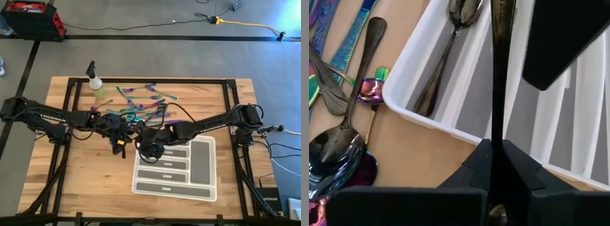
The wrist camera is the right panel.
**Question:** Looking at this photo, what's the depth of the spot at (553,202)?
**Answer:** ~1.6 in

**Question:** From the viewpoint of this shot, is the spot at (541,29) under 2 in away? (Y/N)
**Answer:** N

**Question:** How far is the spot at (343,37) from me, looking through this camera?
**Answer:** ~9.2 in

**Question:** Going by depth from the camera, is the spot at (383,117) the nearer one relative to the spot at (597,22)? (Y/N)
**Answer:** N

**Question:** Could you tell me how far apart the spot at (541,29) and the spot at (375,105) really are?
**Answer:** ~7.1 in

